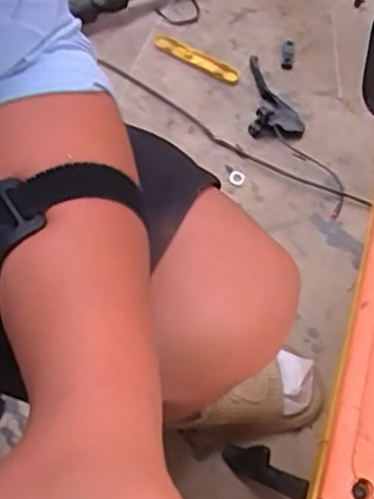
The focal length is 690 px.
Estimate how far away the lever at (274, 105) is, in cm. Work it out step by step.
Opposite edges: (256, 56), (256, 138)
Real size ≈ 12.2 cm
Size in pixels = 138 - 56 = 82 px
Distance from the camera = focal length * real size / size in pixels = 690 * 12.2 / 82 = 102.7 cm
